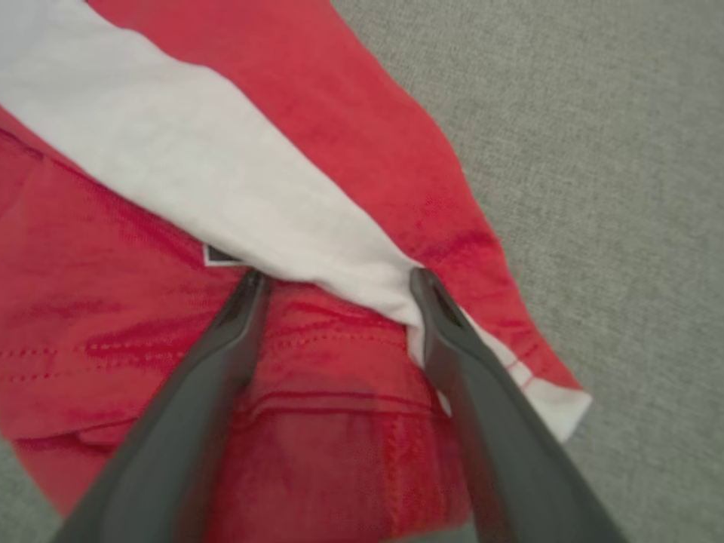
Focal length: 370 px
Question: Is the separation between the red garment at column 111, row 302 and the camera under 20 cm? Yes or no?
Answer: yes

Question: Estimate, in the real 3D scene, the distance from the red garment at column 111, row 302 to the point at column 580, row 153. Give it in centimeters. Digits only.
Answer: 14.2

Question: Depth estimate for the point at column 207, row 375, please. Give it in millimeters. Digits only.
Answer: 68

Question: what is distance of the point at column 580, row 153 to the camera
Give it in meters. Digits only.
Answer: 0.122

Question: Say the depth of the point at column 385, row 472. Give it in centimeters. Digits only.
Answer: 8.4

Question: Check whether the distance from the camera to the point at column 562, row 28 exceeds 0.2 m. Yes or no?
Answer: no

